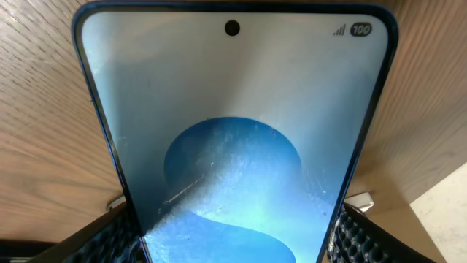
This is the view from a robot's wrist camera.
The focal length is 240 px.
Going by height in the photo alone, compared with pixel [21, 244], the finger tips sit higher.
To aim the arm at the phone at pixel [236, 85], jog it 1 millimetre to the right and 56 millimetres up.
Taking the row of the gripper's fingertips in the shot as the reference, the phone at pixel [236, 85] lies above it.
